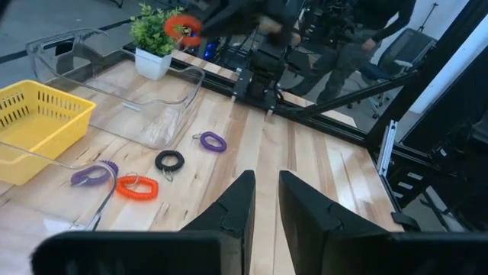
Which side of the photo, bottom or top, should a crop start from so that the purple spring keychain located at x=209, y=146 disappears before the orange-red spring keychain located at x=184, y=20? Bottom
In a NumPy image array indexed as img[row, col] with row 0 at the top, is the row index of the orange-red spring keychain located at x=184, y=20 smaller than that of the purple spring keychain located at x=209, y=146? Yes
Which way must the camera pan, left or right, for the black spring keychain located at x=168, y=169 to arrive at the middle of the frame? Left
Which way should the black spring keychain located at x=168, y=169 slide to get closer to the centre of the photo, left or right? Right
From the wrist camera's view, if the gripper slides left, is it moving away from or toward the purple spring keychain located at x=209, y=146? Toward
